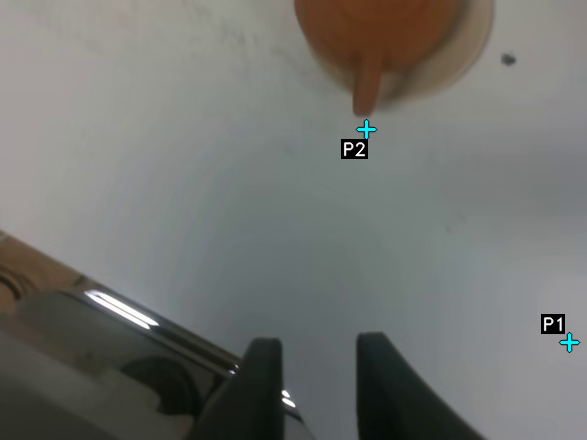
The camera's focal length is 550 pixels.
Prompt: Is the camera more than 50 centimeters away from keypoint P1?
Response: nope

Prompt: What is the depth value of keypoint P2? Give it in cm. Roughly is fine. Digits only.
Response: 35

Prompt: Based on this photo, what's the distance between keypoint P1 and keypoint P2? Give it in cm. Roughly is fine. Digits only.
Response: 17

